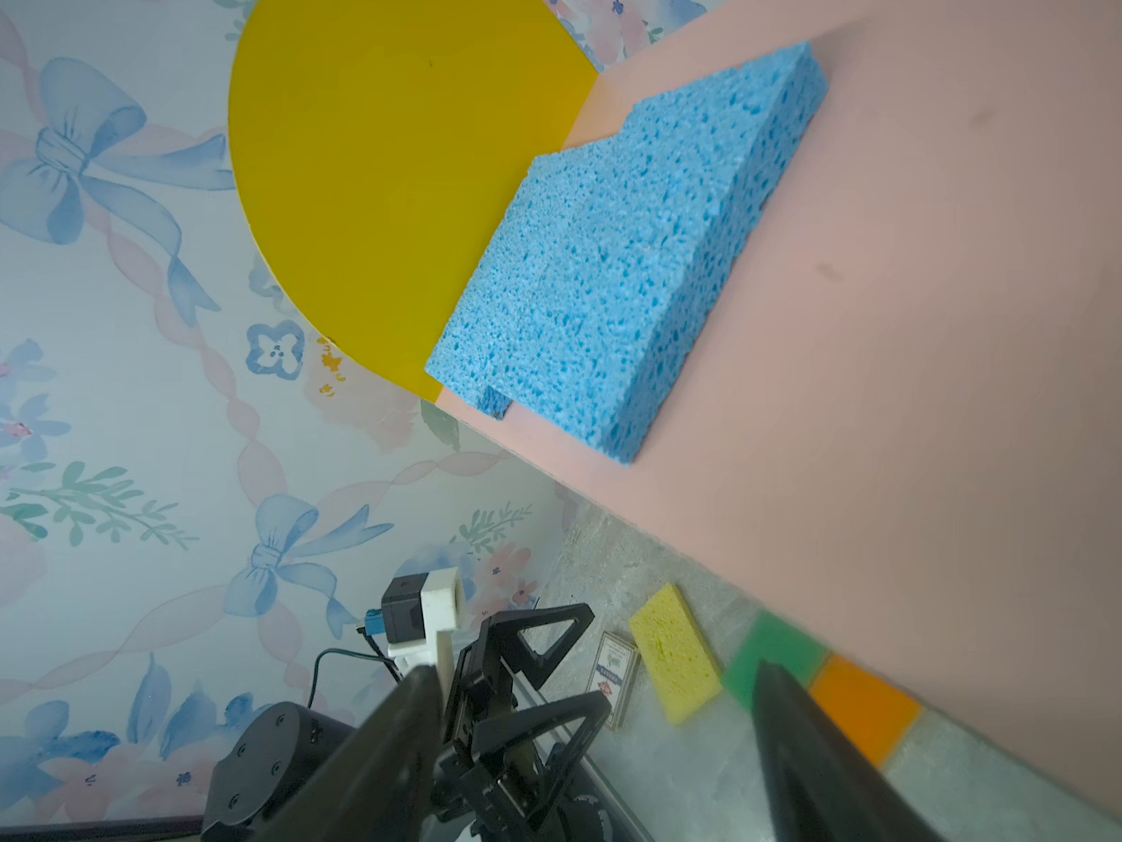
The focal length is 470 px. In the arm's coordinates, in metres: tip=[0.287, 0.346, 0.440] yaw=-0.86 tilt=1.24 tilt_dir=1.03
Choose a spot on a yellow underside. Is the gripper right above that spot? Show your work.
Yellow underside: pixel (400, 107)
Going straight down, the gripper lands at: (976, 767)
Offset right in the image ~ -0.054 m
Offset up in the image ~ 0.222 m
Image right, in the arm's axes = (cos(yaw), sin(yaw)) = (cos(-0.86), sin(-0.86)) = (0.652, -0.758)
Image up, in the arm's axes = (-sin(yaw), cos(yaw)) = (0.758, 0.652)
Move = offset right * image right + offset up * image up = -0.054 * (0.652, -0.758) + 0.222 * (0.758, 0.652) = (0.133, 0.186) m
Goal = tip + move = (0.287, 0.346) + (0.133, 0.186) = (0.420, 0.532) m
Length of the move = sqrt(0.133**2 + 0.186**2) = 0.229 m
Lined up (within 0.02 m)? 0.229 >= 0.02, so no
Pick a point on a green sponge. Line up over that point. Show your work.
Green sponge: pixel (778, 644)
Going straight down, the gripper lands at: (976, 767)
Offset right in the image ~ -0.121 m
Offset up in the image ~ 0.096 m
Image right, in the arm's axes = (cos(yaw), sin(yaw)) = (cos(-0.86), sin(-0.86)) = (0.652, -0.758)
Image up, in the arm's axes = (-sin(yaw), cos(yaw)) = (0.758, 0.652)
Move = offset right * image right + offset up * image up = -0.121 * (0.652, -0.758) + 0.096 * (0.758, 0.652) = (-0.006, 0.154) m
Goal = tip + move = (0.287, 0.346) + (-0.006, 0.154) = (0.281, 0.500) m
Length of the move = sqrt((-0.006)**2 + 0.154**2) = 0.154 m
Lined up to begin with (within 0.02 m)? 0.154 >= 0.02, so no
